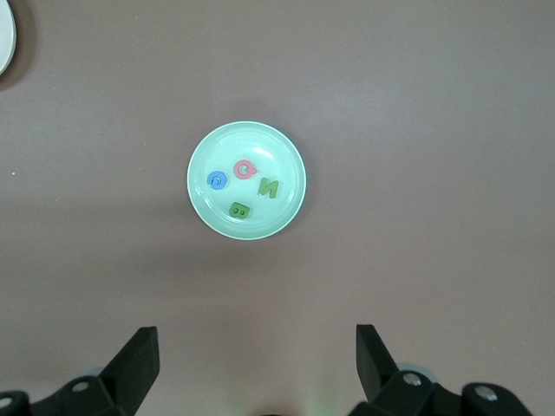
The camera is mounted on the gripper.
Query: What depth does the camera see the surface at (164,340) at (cm)?
Result: 64.1 cm.
Query: Work out how far the surface at (17,289) is from the camera's viewpoint. (in cm)
Result: 63.2 cm.
Query: Estimate the distance between the camera and the surface at (119,157). (in cm)
Result: 58.2 cm.
